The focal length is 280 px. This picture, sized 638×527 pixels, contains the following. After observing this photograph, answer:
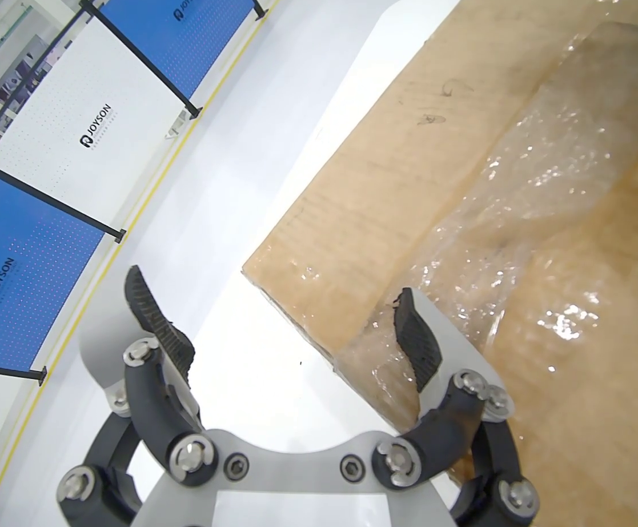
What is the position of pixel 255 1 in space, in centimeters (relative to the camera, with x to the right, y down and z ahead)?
(-64.3, -270.6, 274.1)

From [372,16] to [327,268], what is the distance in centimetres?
240.5

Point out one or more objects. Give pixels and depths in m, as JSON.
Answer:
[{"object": "box", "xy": [394, 156], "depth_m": 0.145}, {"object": "tape", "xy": [508, 242], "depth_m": 0.105}]

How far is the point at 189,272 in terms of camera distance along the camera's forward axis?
1571 millimetres

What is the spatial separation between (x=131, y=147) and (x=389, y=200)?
9.395 feet

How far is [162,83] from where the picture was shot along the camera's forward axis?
90.68 inches

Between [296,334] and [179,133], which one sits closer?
[296,334]

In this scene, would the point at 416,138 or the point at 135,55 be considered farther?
the point at 135,55

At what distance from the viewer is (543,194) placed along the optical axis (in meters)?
0.11

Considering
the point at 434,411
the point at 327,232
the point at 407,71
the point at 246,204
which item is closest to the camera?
the point at 434,411

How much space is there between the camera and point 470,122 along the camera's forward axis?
135mm

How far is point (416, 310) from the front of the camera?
8.9 centimetres

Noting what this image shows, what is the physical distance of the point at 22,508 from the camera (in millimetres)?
1356

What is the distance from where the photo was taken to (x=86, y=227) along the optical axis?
2097 mm

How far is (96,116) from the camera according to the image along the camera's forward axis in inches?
78.18

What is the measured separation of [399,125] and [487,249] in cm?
8.5

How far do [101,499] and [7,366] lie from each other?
304.2 cm

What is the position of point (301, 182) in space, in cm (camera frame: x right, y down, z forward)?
(-2.8, -13.0, 44.3)
